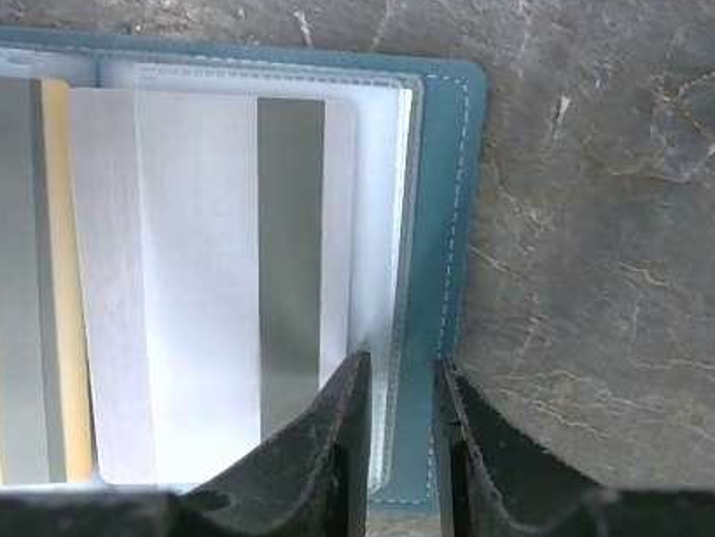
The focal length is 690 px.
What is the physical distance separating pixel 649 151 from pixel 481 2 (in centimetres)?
4.8

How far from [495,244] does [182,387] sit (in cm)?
7.6

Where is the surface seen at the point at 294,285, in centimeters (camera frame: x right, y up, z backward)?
(-1.3, -0.4, -14.9)

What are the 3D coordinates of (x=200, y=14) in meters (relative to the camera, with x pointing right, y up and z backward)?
(-0.031, 0.051, -0.141)

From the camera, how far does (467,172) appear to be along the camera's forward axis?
0.479 ft

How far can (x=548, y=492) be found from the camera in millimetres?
74

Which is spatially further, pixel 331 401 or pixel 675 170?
pixel 675 170

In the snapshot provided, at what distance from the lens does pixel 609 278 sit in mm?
152

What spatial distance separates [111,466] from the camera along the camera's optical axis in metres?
0.158

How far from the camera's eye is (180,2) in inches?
5.54

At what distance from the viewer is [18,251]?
0.472 feet

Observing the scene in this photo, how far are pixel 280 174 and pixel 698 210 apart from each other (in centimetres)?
9.2

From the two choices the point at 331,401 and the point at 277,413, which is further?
the point at 277,413

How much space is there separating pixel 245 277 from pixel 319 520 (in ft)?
0.290

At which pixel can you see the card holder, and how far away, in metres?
[443,182], 0.146 metres

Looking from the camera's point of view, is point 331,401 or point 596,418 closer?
point 331,401

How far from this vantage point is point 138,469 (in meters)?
0.158

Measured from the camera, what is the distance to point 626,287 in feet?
0.499
